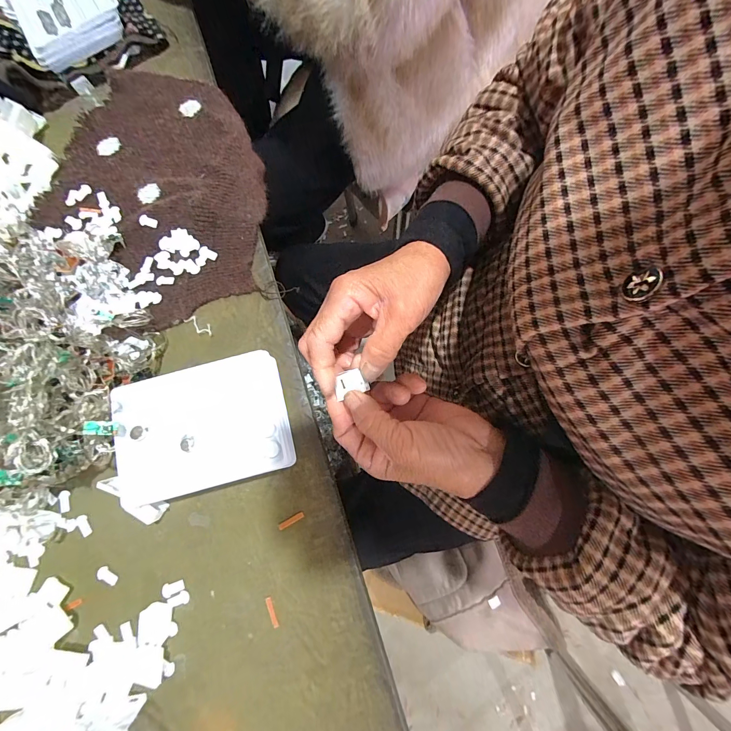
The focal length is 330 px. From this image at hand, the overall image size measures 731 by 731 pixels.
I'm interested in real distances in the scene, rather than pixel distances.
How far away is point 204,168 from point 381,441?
31.5 centimetres

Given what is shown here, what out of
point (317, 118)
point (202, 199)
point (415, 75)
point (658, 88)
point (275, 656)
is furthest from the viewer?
point (317, 118)

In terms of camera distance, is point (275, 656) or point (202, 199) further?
point (202, 199)

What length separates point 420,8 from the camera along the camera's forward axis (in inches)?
12.82

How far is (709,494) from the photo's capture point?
15.8cm

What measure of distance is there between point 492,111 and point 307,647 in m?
0.464

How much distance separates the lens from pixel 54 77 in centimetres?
34.8

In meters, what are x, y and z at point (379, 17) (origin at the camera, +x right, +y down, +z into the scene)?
(0.014, -0.338, 0.321)

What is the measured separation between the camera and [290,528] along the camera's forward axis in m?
0.267

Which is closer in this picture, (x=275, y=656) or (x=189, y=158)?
(x=275, y=656)

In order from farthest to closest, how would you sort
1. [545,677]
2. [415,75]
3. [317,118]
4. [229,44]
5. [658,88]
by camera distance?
1. [545,677]
2. [229,44]
3. [317,118]
4. [415,75]
5. [658,88]

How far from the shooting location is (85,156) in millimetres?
339

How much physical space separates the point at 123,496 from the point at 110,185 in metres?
0.299

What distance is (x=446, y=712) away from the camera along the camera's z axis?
32.38 inches

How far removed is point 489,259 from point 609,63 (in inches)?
6.21

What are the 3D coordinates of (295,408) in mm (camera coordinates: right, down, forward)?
(-61, 37, 285)

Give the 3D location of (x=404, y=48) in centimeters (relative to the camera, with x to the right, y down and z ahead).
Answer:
(4.2, -34.7, 36.0)

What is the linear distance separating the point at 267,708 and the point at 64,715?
0.144 meters

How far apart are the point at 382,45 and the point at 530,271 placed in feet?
1.075

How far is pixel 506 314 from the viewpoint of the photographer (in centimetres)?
27.3

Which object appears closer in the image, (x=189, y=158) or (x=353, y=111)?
(x=189, y=158)

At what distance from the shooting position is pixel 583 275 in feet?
0.587

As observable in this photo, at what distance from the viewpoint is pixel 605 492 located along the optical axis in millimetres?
225
